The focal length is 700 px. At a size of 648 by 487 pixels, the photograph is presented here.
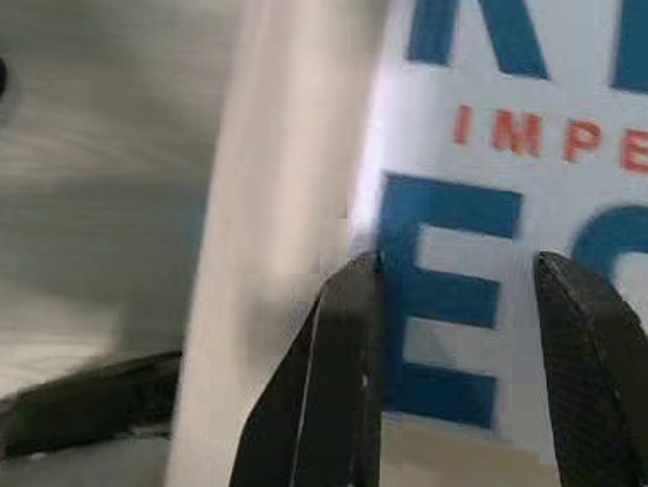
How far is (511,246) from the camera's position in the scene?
0.11 meters

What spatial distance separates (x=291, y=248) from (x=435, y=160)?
29 millimetres

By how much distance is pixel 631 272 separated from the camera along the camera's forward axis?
107 millimetres

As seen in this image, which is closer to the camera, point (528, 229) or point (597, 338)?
point (597, 338)

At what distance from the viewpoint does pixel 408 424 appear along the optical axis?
0.11m

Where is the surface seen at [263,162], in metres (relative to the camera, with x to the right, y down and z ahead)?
(-0.010, -0.014, 0.125)

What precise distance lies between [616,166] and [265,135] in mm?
60

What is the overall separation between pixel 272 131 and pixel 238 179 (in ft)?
0.04

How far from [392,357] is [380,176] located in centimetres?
2.9

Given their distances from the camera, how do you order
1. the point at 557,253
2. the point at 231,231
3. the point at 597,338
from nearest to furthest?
the point at 597,338 → the point at 557,253 → the point at 231,231

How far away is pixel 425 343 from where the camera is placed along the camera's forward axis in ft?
0.37

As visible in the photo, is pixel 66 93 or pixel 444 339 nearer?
pixel 444 339

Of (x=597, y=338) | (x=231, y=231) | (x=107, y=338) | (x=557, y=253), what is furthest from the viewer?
(x=107, y=338)

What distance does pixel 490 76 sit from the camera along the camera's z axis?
11.4 centimetres

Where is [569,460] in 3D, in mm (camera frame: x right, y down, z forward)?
(30, 26, 85)

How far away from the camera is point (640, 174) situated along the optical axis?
0.11m

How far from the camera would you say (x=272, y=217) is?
12.3 centimetres

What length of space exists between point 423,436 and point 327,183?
44 millimetres

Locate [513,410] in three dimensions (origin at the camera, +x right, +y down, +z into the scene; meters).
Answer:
(0.029, 0.026, 0.108)

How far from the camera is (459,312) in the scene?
11.1cm

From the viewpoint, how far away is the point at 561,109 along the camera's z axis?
11.2 cm

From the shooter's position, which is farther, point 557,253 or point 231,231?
point 231,231
